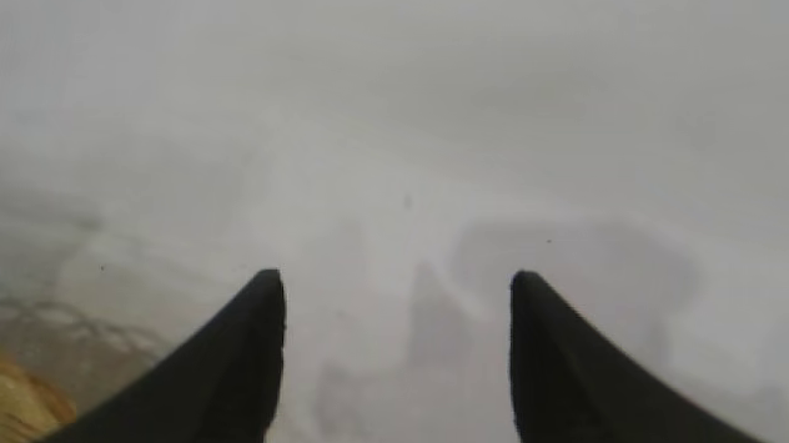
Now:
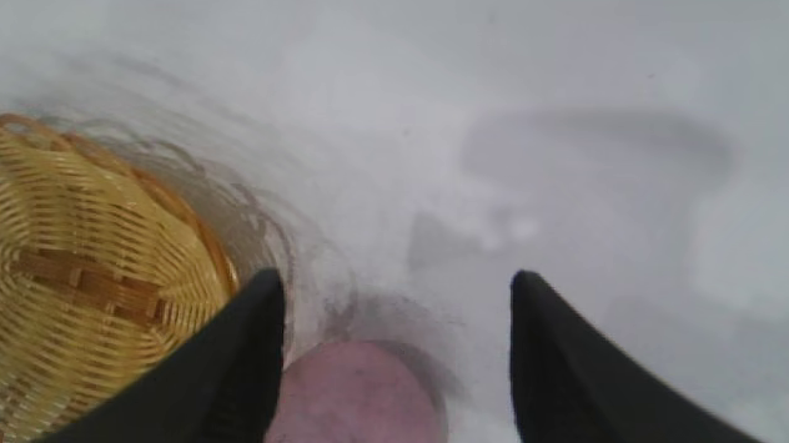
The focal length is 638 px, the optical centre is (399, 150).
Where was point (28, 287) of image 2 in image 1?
out of view
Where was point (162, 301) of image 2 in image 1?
out of view
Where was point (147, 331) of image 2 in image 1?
out of view
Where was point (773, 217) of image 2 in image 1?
[674, 357]
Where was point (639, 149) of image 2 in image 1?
hidden
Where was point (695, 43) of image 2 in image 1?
[579, 203]
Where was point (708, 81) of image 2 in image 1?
[595, 236]
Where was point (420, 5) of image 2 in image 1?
[338, 190]
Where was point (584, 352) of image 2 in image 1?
on the gripper
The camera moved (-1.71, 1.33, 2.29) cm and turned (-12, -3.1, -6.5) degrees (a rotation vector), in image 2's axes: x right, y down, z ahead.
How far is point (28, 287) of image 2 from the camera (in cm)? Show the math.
In image 1: out of view, so can't triangulate
Depth by eye ~ 25.7 cm
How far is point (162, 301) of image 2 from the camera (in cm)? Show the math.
In image 1: out of view, so can't triangulate
Depth by eye ~ 23.9 cm
